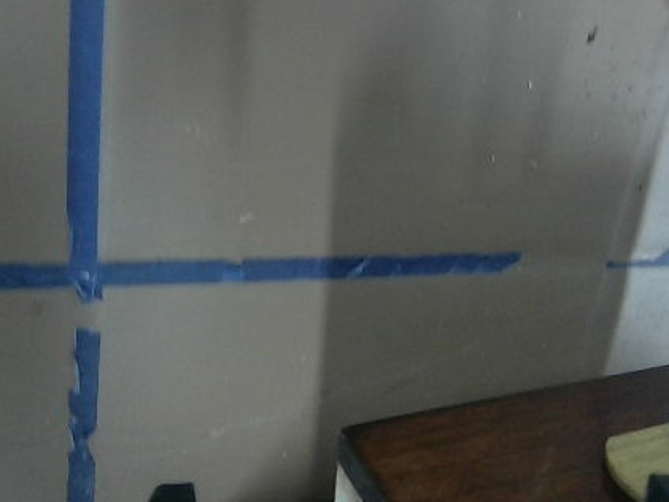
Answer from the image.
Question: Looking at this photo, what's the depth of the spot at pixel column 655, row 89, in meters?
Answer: 0.323

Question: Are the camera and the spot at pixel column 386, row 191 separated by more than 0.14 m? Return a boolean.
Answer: true

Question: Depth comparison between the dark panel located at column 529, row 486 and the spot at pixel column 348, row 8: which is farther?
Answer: spot at pixel column 348, row 8

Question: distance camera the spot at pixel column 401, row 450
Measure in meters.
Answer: 0.210

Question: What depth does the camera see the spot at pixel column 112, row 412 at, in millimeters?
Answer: 290

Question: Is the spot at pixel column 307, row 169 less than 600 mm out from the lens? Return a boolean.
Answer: true

